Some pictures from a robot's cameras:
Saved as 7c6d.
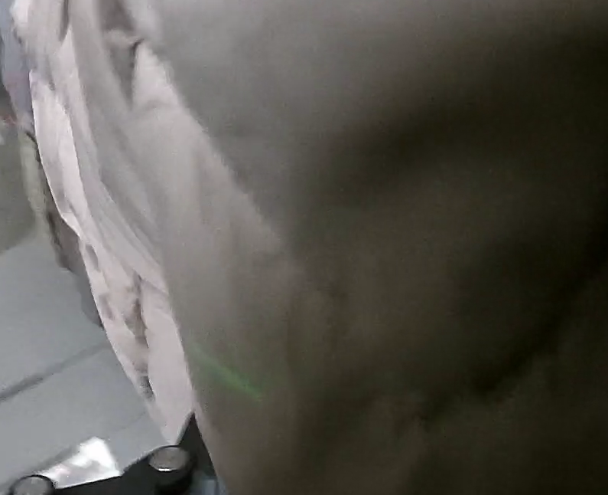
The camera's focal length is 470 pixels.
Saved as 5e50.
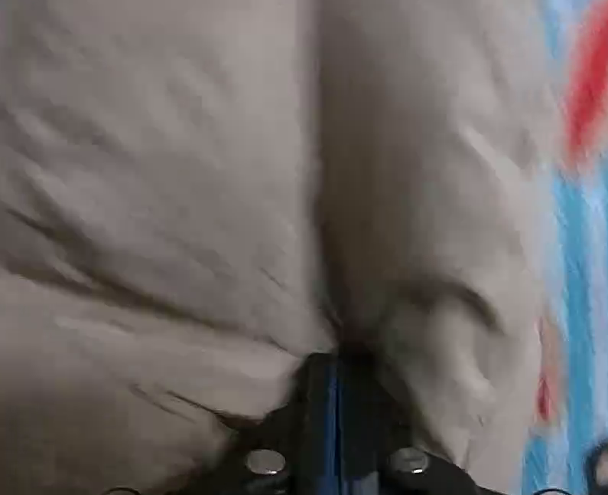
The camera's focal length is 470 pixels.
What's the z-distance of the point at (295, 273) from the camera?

0.4 feet.

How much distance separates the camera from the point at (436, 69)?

0.3 feet.

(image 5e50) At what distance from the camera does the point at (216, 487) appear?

0.2 feet.

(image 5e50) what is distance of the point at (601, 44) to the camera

0.4 feet.

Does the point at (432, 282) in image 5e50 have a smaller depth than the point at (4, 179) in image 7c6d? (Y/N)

Y.

